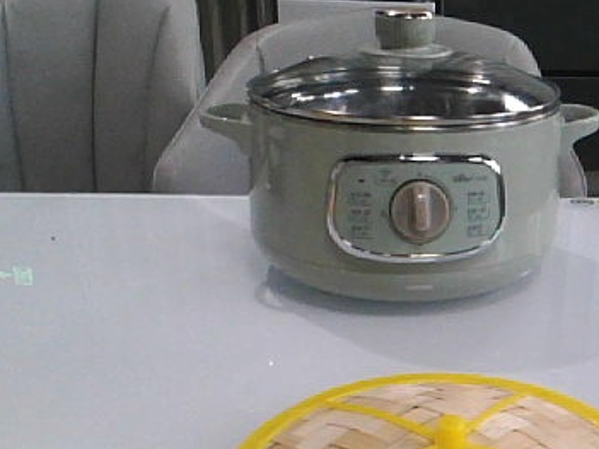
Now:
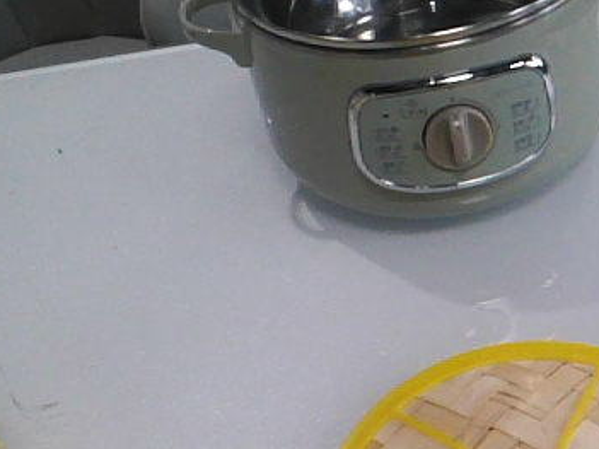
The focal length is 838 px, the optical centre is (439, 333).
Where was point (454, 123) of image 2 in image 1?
[418, 196]
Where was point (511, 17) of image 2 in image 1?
[472, 120]
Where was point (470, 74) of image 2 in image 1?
[436, 157]
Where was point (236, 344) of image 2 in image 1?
[181, 364]
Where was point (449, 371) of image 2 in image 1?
[382, 382]
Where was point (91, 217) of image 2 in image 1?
[67, 278]
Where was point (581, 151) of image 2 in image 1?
[522, 267]
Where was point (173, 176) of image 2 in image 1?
[153, 262]
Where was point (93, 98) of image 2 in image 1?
[95, 213]
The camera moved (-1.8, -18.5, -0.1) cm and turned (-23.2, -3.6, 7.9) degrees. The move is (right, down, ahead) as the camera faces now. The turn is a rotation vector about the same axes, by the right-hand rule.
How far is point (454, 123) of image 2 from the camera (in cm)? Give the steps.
In image 1: (418, 196)
Lens distortion: small
Corrected for the turn = (418, 196) rotated by (23.2, 3.6, -7.9) degrees = (424, -198)
Parallax in y = -198 − 123 = -321 px
Pixels from centre = -198 − 333 = -531 px
Depth = (focal length × move down − pixels from centre × move ahead) / parallax = (838 × (-18.5) − (-531) × (-0.1)) / (-321) = (-15503 − 53.1) / (-321) = -15556.1 / (-321) = 48.5 cm
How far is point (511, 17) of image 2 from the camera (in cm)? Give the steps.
In image 1: (472, 120)
Lens distortion: small
Corrected for the turn = (472, 120) rotated by (23.2, 3.6, -7.9) degrees = (475, -317)
Parallax in y = -317 − 17 = -334 px
Pixels from centre = -317 − 333 = -650 px
Depth = (focal length × move down − pixels from centre × move ahead) / parallax = (838 × (-18.5) − (-650) × (-0.1)) / (-334) = (-15503 − 65) / (-334) = -15568 / (-334) = 46.6 cm
